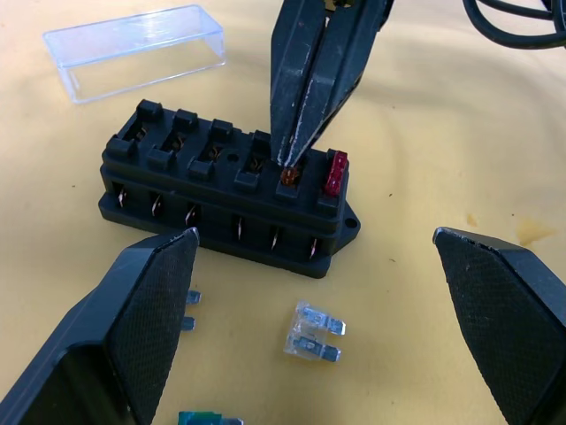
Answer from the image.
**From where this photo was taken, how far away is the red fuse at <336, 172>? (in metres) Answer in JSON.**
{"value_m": 0.134}

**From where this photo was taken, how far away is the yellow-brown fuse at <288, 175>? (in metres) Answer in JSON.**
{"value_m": 0.132}

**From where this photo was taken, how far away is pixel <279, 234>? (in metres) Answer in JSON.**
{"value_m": 0.140}

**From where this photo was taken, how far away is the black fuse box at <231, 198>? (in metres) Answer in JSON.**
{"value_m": 0.132}

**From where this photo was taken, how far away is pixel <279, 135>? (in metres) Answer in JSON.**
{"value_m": 0.122}

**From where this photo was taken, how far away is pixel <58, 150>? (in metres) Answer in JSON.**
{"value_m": 0.174}

